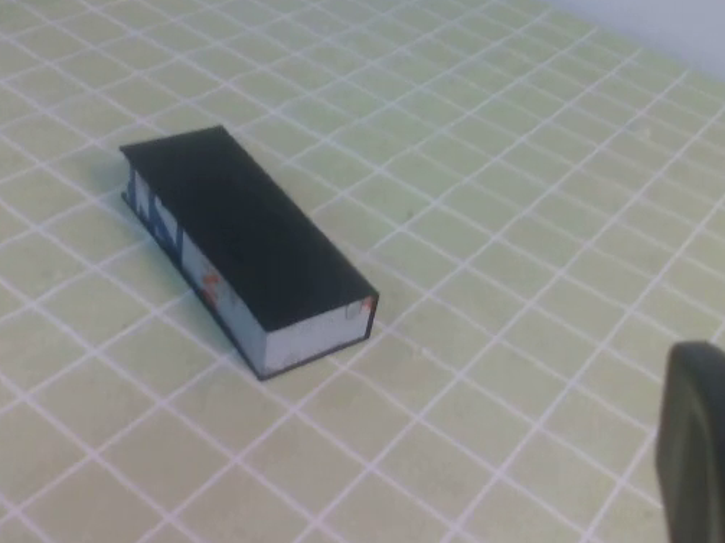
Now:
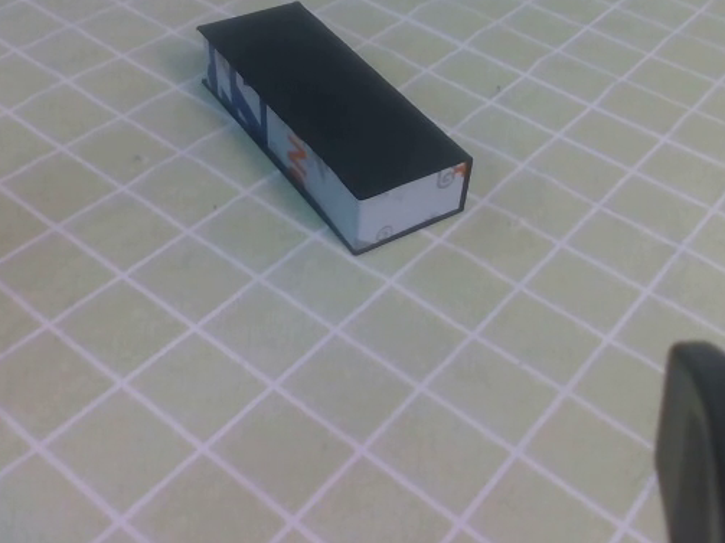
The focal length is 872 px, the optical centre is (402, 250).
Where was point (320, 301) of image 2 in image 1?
[223, 428]
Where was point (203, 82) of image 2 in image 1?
[122, 196]
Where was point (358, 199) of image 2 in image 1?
[266, 331]
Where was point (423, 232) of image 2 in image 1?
[328, 359]
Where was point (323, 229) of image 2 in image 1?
[231, 353]
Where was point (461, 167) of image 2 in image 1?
[368, 301]
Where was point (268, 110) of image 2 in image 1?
[184, 234]
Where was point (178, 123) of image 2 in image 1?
[93, 236]
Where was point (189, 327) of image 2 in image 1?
[87, 453]
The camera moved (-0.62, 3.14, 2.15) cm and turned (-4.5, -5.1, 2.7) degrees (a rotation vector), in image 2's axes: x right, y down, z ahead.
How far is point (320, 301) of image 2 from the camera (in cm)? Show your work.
Match in image 1: (223, 428)
Lens distortion: small
With the camera's turn undone = (223, 428) rotated by (4.5, 5.1, -2.7) degrees = (311, 362)
Shift in y = 362 - 301 = 61 px
Pixels from centre = 362 - 250 = 112 px
Depth = (focal length * move down - pixels from centre * move ahead) / shift = (872 * 3.14 - 112 * 2.15) / 61 = (2738.08 - 240.8) / 61 = 2497.28 / 61 = 40.9 cm
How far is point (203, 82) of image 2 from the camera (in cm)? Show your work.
Match in image 1: (122, 196)
Lens distortion: small
With the camera's turn undone = (122, 196) rotated by (4.5, 5.1, -2.7) degrees = (200, 140)
Shift in y = 140 - 82 = 58 px
Pixels from centre = 140 - 250 = -110 px
Depth = (focal length * move down - pixels from centre * move ahead) / shift = (872 * 3.14 - (-110) * 2.15) / 58 = (2738.08 - (-236.5)) / 58 = 2974.58 / 58 = 51.3 cm
